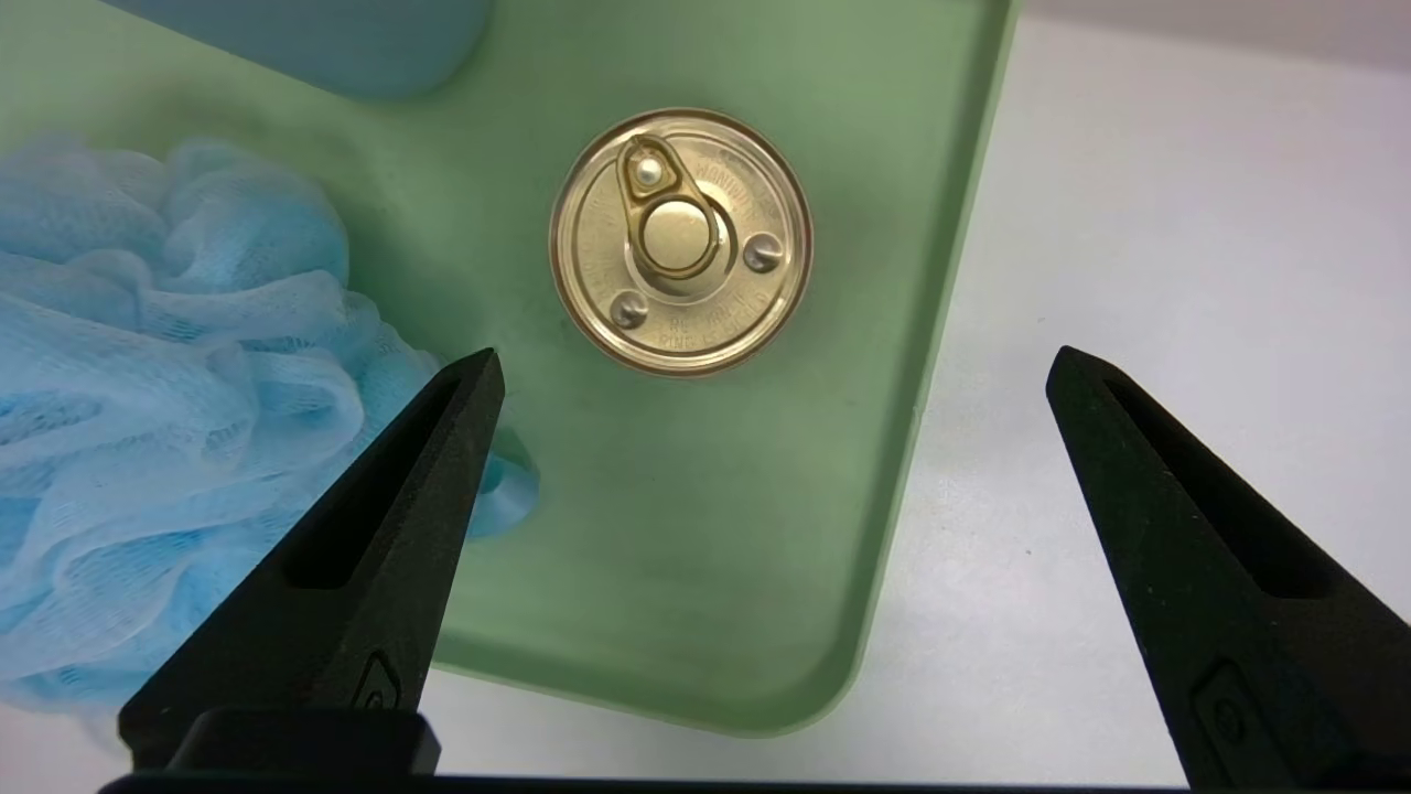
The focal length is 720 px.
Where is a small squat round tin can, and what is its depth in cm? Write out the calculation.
Location: (684, 227)
Endpoints: (681, 109), (681, 375)
Span in the image = 375 - 109 = 266 px
Real span ≈ 6.5 cm
Depth = focal length × real span / span in the image = 720 × 6.5 / 266 = 17.6 cm
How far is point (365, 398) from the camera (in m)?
0.178
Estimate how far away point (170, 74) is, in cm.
21.7
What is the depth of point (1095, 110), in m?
0.201
